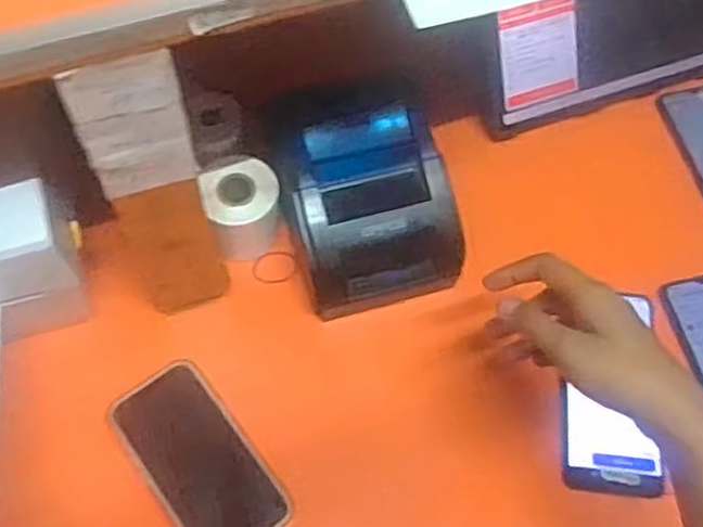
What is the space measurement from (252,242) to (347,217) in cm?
10.5

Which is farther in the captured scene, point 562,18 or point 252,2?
point 562,18

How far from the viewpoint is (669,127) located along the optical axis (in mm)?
749

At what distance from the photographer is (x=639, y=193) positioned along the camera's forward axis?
2.348 ft

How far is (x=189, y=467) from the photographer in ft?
1.89

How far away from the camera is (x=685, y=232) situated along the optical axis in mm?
699

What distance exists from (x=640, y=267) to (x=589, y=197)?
0.265ft

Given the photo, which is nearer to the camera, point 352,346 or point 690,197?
point 352,346

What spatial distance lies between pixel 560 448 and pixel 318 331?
0.21 meters

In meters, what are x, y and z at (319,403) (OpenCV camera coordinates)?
(-0.026, 0.115, 0.636)

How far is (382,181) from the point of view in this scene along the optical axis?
0.61 metres

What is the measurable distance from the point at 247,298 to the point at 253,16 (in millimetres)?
310

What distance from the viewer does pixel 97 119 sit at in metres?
0.41

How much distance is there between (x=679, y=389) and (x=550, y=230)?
0.29m

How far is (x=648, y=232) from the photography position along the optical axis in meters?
0.70

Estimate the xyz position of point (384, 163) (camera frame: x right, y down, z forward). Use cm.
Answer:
(2.6, -7.8, 60.9)

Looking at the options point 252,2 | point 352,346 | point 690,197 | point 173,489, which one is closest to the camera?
point 252,2

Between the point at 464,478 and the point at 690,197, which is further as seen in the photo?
the point at 690,197

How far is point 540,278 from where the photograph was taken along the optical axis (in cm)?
52.0

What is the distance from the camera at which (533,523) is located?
58.3 cm

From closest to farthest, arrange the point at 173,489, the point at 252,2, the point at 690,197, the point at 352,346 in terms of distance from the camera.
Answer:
the point at 252,2, the point at 173,489, the point at 352,346, the point at 690,197

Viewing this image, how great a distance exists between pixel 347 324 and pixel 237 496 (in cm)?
16.2

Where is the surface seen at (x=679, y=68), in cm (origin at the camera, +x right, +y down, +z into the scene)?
(32.1, -19.1, 76.6)
